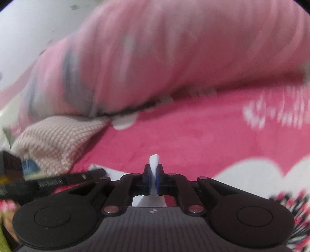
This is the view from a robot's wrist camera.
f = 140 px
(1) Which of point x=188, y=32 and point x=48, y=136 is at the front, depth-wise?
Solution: point x=188, y=32
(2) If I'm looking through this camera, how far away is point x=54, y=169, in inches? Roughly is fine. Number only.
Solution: 12
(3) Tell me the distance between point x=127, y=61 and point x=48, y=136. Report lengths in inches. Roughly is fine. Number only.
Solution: 11
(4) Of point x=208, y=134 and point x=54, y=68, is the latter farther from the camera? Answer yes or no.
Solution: Yes.
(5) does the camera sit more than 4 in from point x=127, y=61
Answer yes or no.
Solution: Yes.
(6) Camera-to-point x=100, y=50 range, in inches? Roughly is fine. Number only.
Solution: 9
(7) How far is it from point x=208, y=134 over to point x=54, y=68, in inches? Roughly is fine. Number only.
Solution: 16
